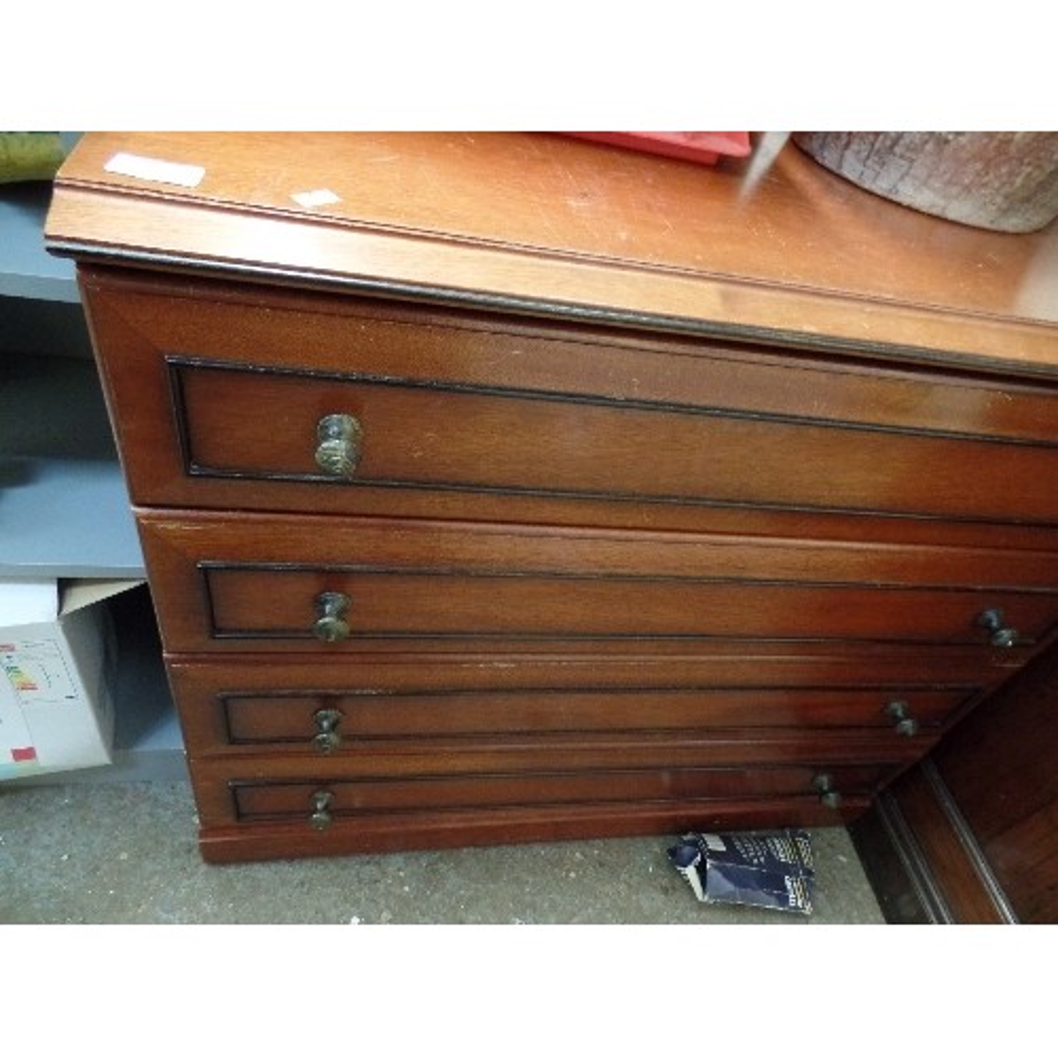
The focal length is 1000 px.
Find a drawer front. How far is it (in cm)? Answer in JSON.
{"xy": [557, 699], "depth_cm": 94.1}
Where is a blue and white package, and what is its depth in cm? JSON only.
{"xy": [750, 868], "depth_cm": 122.4}
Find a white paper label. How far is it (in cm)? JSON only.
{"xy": [155, 170], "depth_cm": 62.0}
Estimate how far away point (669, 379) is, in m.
0.696
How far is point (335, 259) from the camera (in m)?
0.614
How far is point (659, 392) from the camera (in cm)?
70.1
